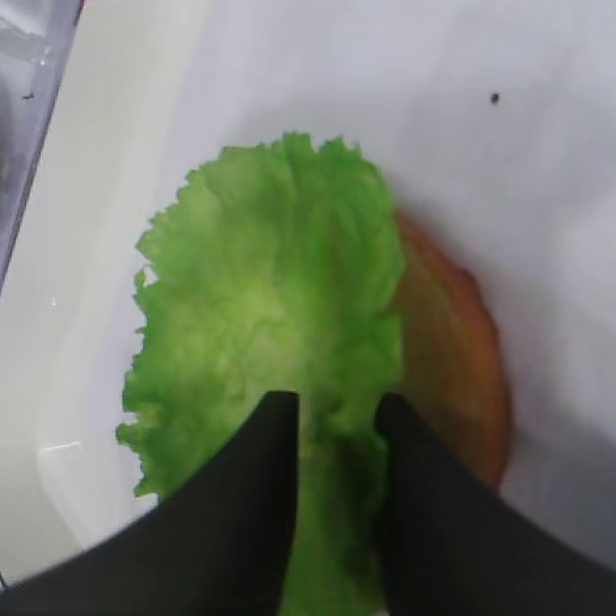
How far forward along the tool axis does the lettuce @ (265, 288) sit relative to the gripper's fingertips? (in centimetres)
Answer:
1.6 centimetres
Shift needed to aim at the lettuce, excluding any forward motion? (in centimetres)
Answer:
1.5 centimetres left / 2.2 centimetres up
